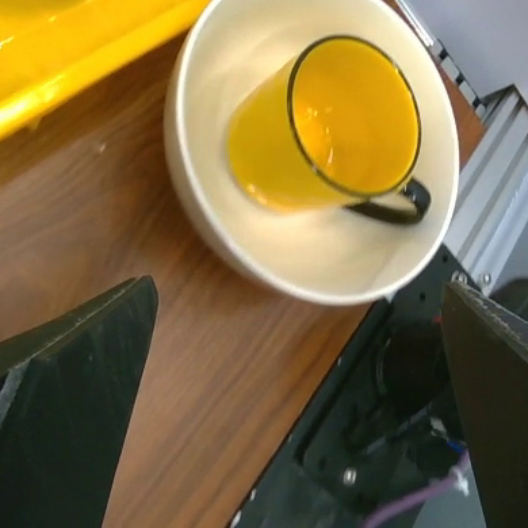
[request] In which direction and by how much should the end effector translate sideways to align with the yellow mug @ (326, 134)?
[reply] Approximately 1.1 cm right.
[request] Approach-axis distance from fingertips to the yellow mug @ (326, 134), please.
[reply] About 19.1 cm along the axis.
